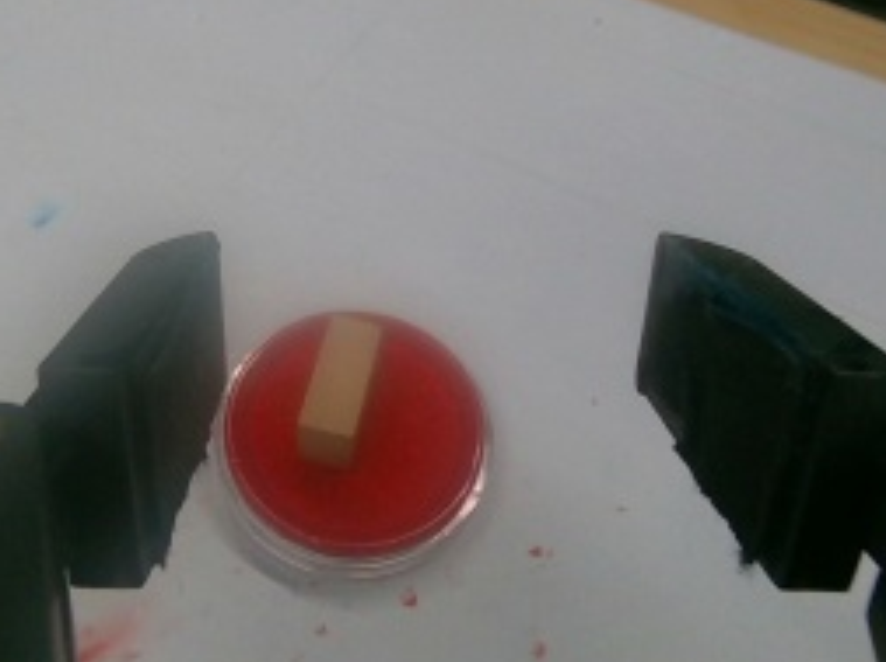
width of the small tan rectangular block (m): 0.015
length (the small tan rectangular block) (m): 0.039
